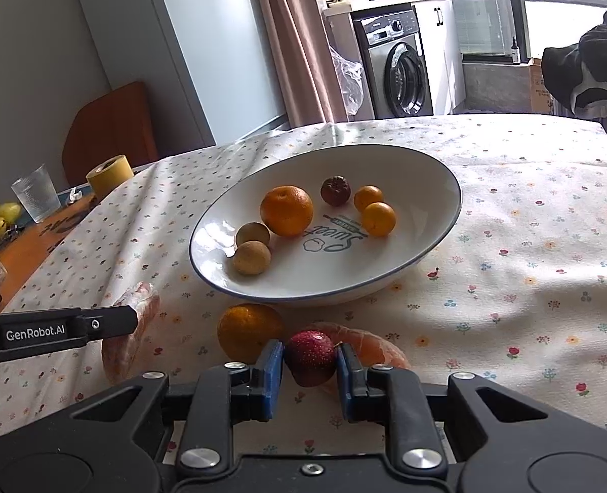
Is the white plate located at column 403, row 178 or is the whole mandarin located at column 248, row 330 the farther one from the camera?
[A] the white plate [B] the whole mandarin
[A]
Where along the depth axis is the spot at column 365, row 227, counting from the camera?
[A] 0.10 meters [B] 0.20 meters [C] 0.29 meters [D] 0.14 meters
[C]
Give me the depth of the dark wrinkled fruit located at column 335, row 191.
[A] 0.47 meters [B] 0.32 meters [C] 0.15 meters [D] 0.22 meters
[B]
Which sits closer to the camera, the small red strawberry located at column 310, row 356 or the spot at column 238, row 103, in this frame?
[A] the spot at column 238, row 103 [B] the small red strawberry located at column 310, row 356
[B]
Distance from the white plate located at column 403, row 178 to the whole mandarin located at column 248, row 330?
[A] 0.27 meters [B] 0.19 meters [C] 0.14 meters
[B]
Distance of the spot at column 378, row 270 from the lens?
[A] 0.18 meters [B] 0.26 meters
[B]
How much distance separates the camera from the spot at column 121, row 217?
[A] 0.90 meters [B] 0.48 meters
[B]
